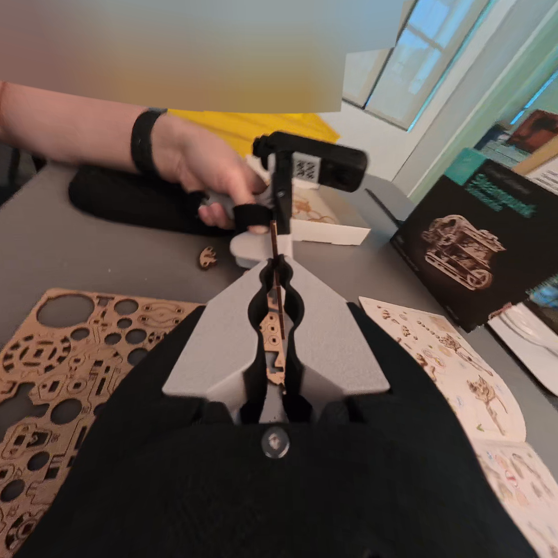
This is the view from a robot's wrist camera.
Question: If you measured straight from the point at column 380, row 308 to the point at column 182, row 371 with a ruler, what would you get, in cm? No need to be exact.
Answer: 27 cm

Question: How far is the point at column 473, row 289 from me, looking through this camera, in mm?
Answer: 309 mm

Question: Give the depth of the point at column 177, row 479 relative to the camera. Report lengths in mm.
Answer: 45 mm

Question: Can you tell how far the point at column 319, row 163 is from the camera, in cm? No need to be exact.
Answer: 25 cm

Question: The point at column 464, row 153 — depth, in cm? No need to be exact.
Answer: 33 cm

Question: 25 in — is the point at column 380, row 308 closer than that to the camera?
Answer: yes

